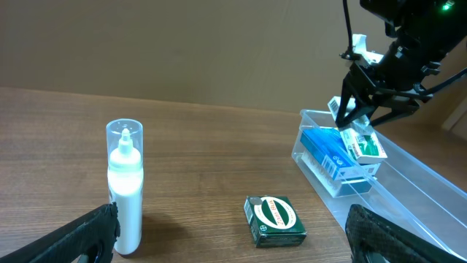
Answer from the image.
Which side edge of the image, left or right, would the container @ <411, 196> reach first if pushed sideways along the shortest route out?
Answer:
right
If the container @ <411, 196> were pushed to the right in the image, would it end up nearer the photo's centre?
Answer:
no
